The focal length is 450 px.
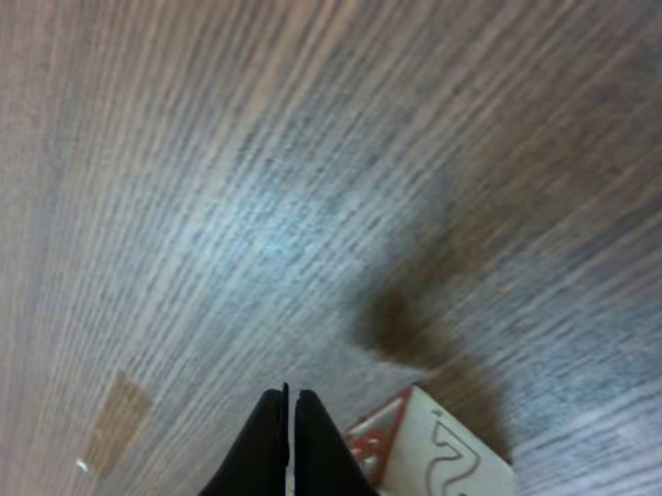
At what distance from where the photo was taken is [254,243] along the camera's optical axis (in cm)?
10.6

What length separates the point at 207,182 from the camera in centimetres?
10.4

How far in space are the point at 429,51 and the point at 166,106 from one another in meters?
0.059

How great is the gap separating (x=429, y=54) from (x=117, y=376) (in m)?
0.146

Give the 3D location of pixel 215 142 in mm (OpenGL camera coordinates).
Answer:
(-26, 24, -98)

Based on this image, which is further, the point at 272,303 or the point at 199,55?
the point at 272,303

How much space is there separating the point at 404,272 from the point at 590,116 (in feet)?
0.138

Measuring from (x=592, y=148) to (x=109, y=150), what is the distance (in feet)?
0.346

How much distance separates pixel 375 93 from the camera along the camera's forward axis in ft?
0.267

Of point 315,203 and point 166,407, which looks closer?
point 315,203

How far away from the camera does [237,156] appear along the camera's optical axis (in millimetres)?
98

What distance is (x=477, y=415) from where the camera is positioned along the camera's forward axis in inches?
4.06

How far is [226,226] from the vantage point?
107 millimetres

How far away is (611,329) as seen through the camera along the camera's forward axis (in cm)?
8.4

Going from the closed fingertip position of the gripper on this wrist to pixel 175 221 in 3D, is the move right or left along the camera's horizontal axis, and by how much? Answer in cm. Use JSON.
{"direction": "left", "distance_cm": 3.1}

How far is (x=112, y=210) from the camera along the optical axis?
0.120m

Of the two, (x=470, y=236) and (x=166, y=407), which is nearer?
(x=470, y=236)

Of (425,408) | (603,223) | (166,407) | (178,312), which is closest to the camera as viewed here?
(603,223)

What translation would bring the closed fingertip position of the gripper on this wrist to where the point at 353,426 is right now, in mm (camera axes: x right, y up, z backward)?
(15, -13, -25)

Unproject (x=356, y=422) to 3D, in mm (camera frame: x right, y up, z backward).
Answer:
(6, -46, -118)

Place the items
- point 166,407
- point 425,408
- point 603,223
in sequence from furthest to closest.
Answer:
point 166,407, point 425,408, point 603,223

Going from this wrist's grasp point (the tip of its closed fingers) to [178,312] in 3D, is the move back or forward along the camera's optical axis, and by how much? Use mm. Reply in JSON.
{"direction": "forward", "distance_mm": 33}

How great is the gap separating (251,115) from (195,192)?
0.085ft

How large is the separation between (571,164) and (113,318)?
133 millimetres

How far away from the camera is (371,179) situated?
0.291 feet

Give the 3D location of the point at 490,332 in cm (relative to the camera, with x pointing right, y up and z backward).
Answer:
(3.2, -1.7, -9.3)

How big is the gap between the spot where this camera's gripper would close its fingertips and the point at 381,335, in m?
0.027
